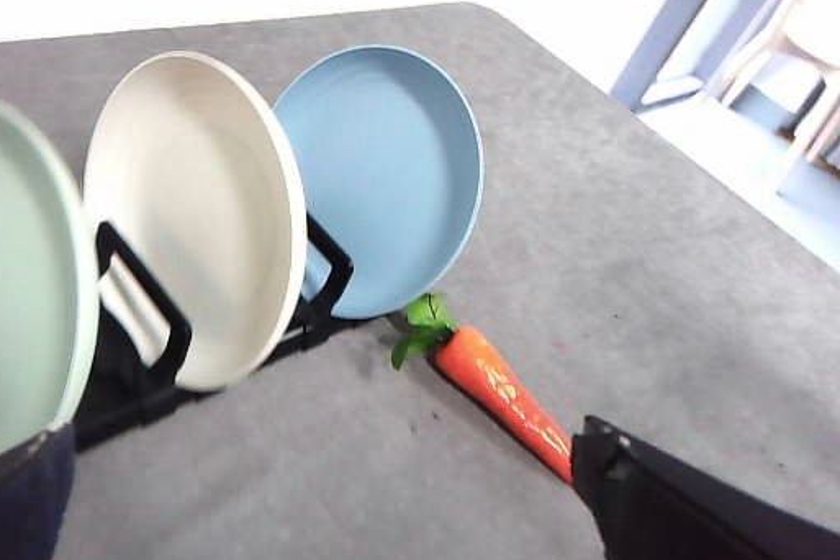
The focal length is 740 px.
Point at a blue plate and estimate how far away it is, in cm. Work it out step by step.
Location: (383, 133)
Opposite edges: (355, 47), (426, 289)
Apparent size = √((426 − 355)² + (289 − 47)²) = 252 px
Actual size ≈ 18.4 cm
Distance from the camera = focal length × actual size / apparent size = 740 × 18.4 / 252 = 54.0 cm
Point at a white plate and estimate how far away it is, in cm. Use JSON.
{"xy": [194, 177], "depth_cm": 46.4}
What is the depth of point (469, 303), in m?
0.640
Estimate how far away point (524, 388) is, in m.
0.553
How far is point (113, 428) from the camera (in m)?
0.463
